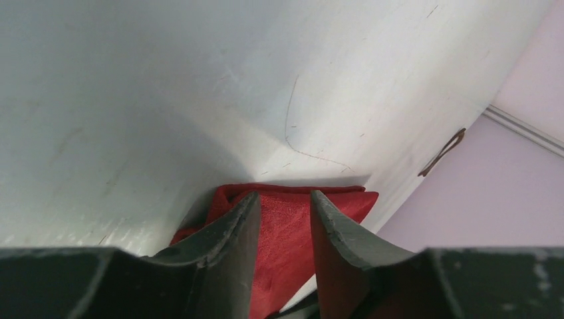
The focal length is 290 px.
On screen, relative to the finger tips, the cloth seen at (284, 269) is lower.
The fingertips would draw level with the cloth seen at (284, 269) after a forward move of 1.5cm.
